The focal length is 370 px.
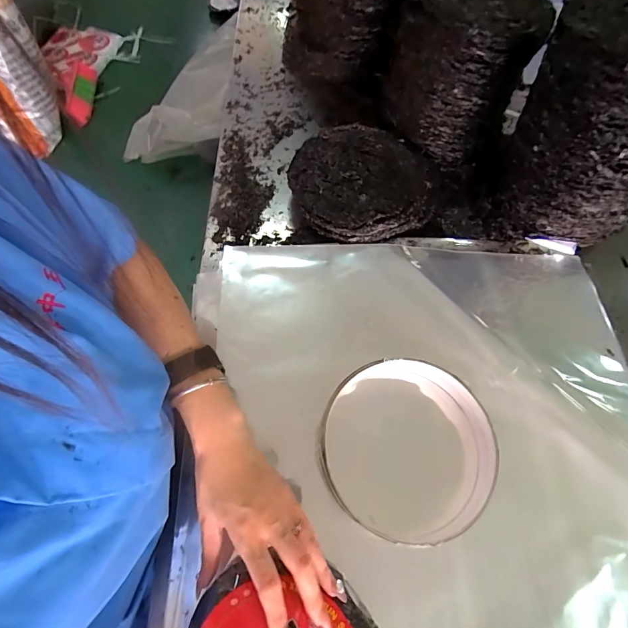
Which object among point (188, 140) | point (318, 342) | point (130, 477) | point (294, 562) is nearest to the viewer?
point (130, 477)

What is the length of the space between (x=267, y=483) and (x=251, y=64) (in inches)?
32.49

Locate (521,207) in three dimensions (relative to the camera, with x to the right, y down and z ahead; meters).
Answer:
(0.304, -0.156, 0.548)

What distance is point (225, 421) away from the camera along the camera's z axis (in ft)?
1.14

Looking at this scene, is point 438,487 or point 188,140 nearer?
point 438,487

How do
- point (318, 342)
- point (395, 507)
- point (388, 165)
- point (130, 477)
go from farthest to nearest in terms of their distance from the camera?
point (388, 165) → point (318, 342) → point (395, 507) → point (130, 477)

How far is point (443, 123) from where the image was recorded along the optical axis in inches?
23.17

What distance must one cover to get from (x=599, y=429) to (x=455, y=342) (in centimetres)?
18.5

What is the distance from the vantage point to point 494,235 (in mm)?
573

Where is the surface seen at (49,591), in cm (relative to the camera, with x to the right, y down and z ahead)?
(-14.6, 15.3, 20.4)

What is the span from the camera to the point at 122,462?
0.24 metres

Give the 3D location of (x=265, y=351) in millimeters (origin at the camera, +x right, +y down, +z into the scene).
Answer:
(-62, 48, 477)

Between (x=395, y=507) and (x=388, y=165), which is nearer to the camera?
(x=395, y=507)

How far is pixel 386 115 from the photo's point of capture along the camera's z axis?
0.63 metres

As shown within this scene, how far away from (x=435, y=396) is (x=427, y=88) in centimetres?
44.8

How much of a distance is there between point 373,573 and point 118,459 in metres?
0.30

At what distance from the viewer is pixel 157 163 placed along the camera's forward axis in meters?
1.51

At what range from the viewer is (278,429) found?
43.4 centimetres

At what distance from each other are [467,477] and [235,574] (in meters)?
0.25

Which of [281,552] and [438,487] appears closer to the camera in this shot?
[281,552]

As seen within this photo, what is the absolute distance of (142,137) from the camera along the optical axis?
1481 millimetres

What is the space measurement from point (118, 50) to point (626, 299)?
7.688ft

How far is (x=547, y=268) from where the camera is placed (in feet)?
1.88
